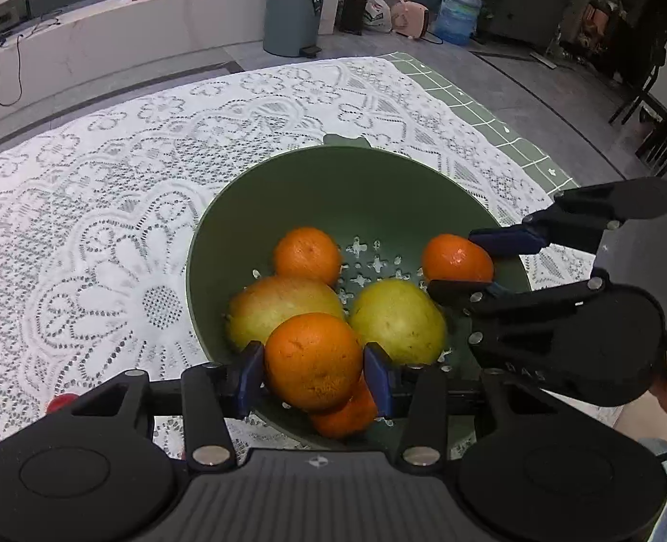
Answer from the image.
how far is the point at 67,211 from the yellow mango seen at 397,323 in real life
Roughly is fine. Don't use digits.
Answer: Three hundred eight millimetres
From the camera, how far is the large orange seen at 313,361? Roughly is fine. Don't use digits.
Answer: One hundred thirty-seven millimetres
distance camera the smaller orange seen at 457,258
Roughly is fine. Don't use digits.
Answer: Two hundred six millimetres
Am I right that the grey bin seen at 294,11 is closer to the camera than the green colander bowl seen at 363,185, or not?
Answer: No
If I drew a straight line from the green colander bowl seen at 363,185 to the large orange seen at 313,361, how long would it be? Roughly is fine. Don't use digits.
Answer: One hundred fifty-nine millimetres
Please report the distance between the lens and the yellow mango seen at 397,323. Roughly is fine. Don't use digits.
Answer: One hundred ninety-five millimetres
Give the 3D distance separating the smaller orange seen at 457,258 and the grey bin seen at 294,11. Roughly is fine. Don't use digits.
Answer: One thousand four hundred ninety-two millimetres
